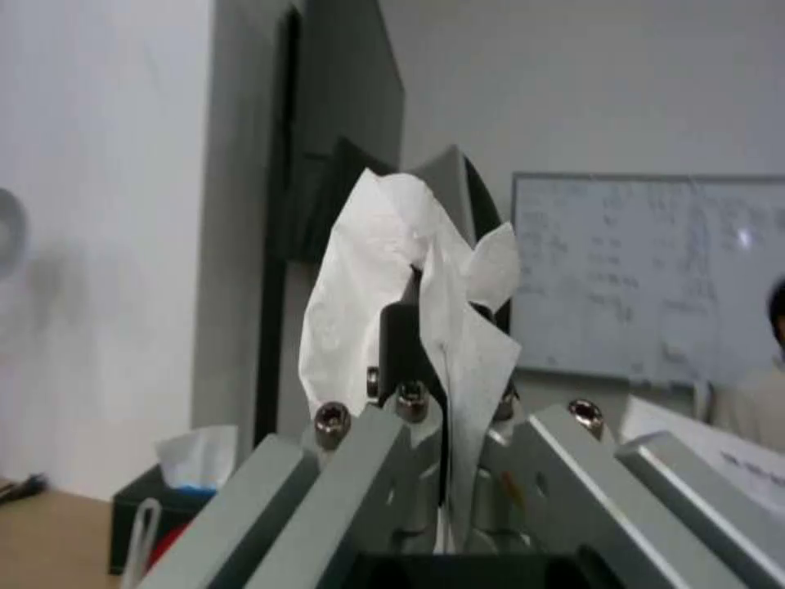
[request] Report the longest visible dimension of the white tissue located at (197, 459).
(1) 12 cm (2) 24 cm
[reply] 1
